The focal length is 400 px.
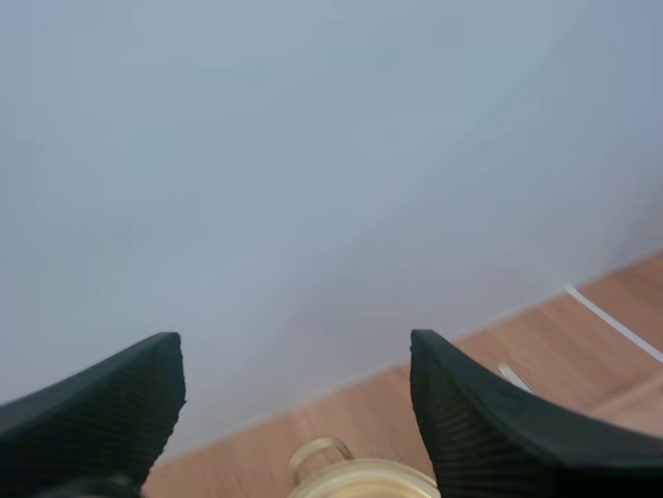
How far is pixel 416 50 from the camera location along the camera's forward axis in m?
0.265

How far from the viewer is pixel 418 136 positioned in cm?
30.7

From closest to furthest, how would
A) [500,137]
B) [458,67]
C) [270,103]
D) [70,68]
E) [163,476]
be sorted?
1. [70,68]
2. [270,103]
3. [458,67]
4. [500,137]
5. [163,476]

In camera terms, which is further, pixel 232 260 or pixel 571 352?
pixel 571 352

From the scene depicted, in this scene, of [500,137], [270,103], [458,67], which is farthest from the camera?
[500,137]

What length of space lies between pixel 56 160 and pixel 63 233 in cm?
5.0

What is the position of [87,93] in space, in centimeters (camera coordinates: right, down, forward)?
(-13.3, -8.2, 21.1)

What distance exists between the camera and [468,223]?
0.393 metres

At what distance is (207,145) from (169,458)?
0.355 meters

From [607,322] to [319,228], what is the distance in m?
0.419

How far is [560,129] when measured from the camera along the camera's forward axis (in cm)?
36.2

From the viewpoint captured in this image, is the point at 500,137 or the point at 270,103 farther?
the point at 500,137

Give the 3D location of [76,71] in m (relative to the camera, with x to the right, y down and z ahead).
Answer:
(-0.134, -0.090, 0.204)

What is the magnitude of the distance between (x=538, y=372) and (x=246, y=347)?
0.335 meters

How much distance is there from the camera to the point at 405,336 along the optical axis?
46.8 centimetres

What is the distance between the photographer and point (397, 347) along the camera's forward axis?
47.5cm

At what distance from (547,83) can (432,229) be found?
0.499ft

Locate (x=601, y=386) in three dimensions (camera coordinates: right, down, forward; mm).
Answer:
(292, 154, 443)

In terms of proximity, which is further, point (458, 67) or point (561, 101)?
point (561, 101)

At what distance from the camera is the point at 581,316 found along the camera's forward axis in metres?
0.522

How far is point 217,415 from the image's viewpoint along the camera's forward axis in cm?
41.8

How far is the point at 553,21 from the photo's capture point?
29.1 cm

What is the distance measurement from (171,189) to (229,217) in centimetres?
4.4
